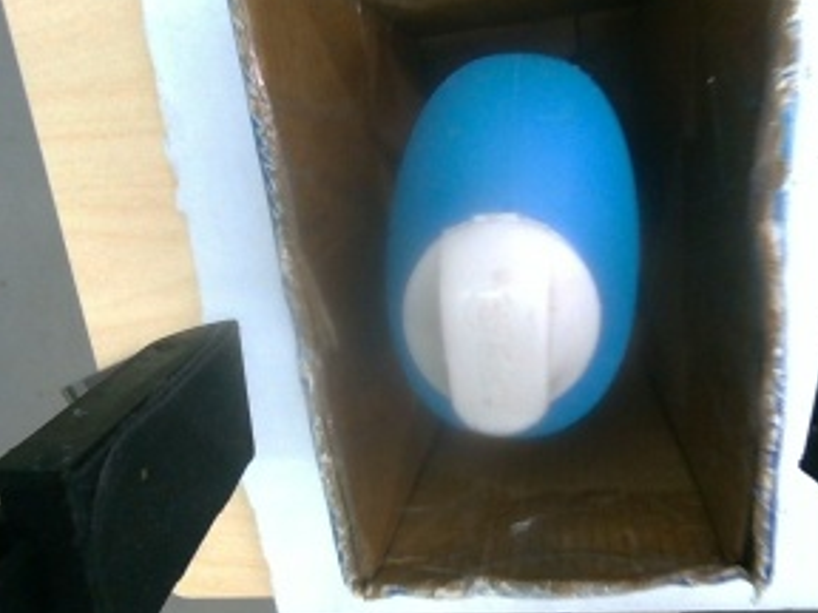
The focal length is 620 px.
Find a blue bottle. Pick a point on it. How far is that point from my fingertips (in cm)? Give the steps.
Where the fingertips would meet: at (516, 345), depth ≈ 11.4 cm
Blue bottle: at (558, 180), depth ≈ 11.5 cm
Ahead = object depth − fingertip depth = 11.5 − 11.4 = 0.1 cm
Right of the fingertips ≈ 0.8 cm
Down from the fingertips ≈ -3.1 cm
Total distance = √(ahead² + right² + down²) = √(0.1² + 0.8² + (-3.1)²) = 3.2 cm
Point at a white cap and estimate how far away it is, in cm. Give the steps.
Position in the image: (501, 302)
Opposite edges: (431, 247), (569, 386)
Apparent size = √((569 − 431)² + (386 − 247)²) = 196 px
True size ≈ 3.1 cm
Depth = focal length × true size / apparent size = 620 × 3.1 / 196 = 9.8 cm
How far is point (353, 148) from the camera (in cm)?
16.9
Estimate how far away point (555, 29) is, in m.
0.262
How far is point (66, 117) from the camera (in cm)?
32.2
